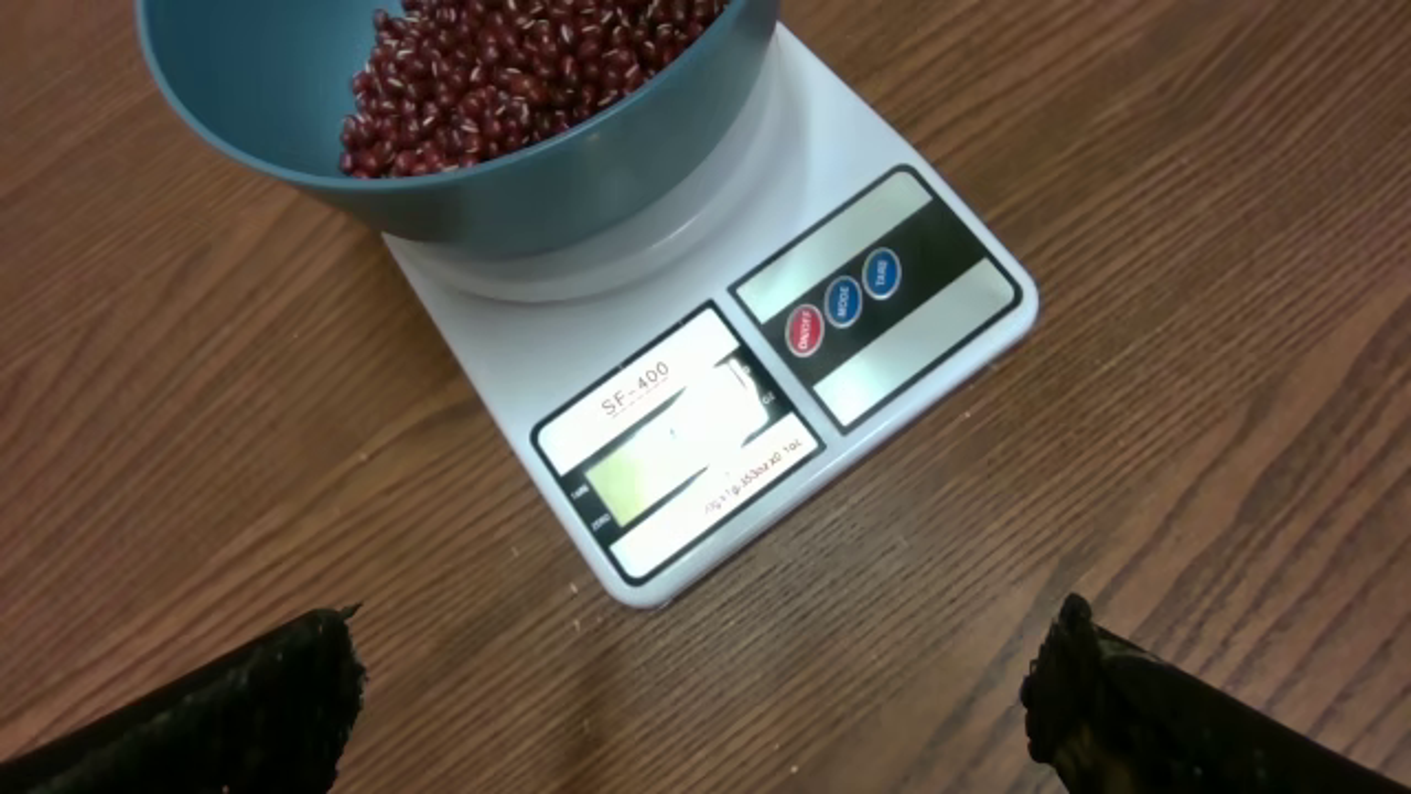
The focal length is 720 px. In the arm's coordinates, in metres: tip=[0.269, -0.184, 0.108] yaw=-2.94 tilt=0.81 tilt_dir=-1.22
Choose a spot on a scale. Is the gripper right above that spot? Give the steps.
Scale: at (702, 353)
Where the gripper would land: (768, 654)
Gap right in the picture ≈ -0.016 m
Gap up in the picture ≈ 0.083 m
Picture right, in the arm's axes = (cos(yaw), sin(yaw)) = (cos(-2.94), sin(-2.94)) = (-0.980, -0.200)
Picture up, in the arm's axes = (-sin(yaw), cos(yaw)) = (0.200, -0.980)
Move = gap right × picture right + gap up × picture up = -0.016 × (-0.980, -0.200) + 0.083 × (0.200, -0.980) = (0.032, -0.078) m
Target = tip + move = (0.269, -0.184) + (0.032, -0.078) = (0.301, -0.262) m
Length of the move = √(0.032² + (-0.078)²) = 0.084 m
Lined up (within 0.02 m)? 0.084 ≥ 0.02, so no
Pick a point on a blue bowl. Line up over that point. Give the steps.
Blue bowl: at (256, 62)
Where the gripper would land: (768, 654)
Gap right in the picture ≈ -0.134 m
Gap up in the picture ≈ 0.156 m
Picture right, in the arm's axes = (cos(yaw), sin(yaw)) = (cos(-2.94), sin(-2.94)) = (-0.980, -0.200)
Picture up, in the arm's axes = (-sin(yaw), cos(yaw)) = (0.200, -0.980)
Move = gap right × picture right + gap up × picture up = -0.134 × (-0.980, -0.200) + 0.156 × (0.200, -0.980) = (0.163, -0.126) m
Target = tip + move = (0.269, -0.184) + (0.163, -0.126) = (0.432, -0.310) m
Length of the move = √(0.163² + (-0.126)²) = 0.206 m
Lined up to begin with (within 0.02 m)? 0.206 ≥ 0.02, so no
